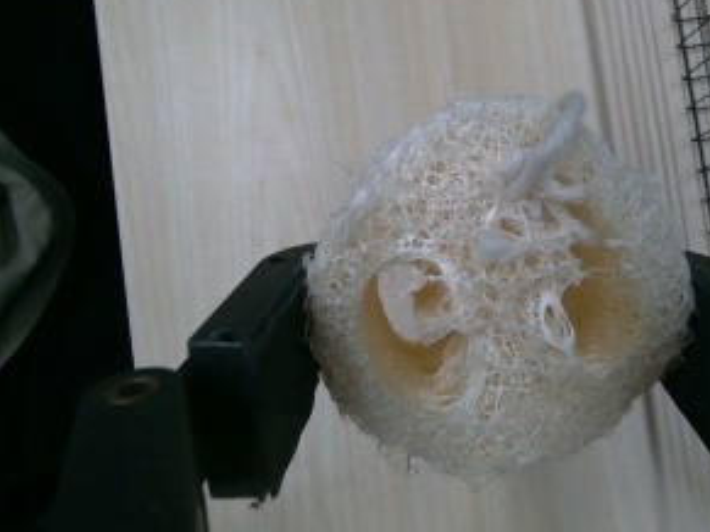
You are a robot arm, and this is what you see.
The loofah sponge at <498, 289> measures 5.3 cm across.
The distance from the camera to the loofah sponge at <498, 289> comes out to 6.9 cm.
